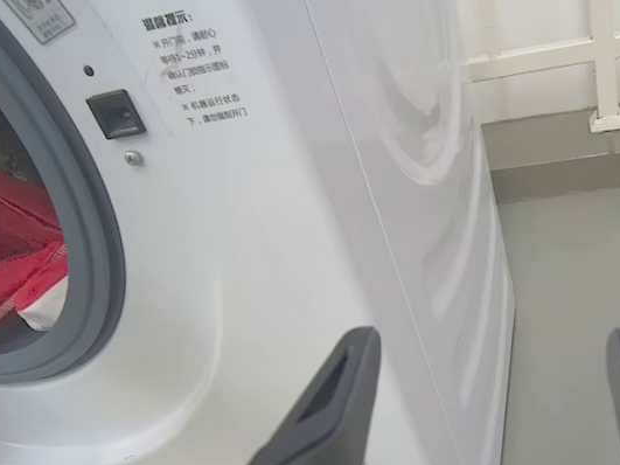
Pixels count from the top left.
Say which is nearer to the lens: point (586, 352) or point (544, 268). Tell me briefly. Pretty sure it's point (586, 352).
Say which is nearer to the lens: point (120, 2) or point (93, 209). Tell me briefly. Pretty sure it's point (120, 2).
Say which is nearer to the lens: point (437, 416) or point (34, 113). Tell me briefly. Pretty sure it's point (34, 113).
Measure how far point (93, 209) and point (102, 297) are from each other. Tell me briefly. 6.0 cm
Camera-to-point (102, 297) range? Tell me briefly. Its depth is about 36.6 cm.
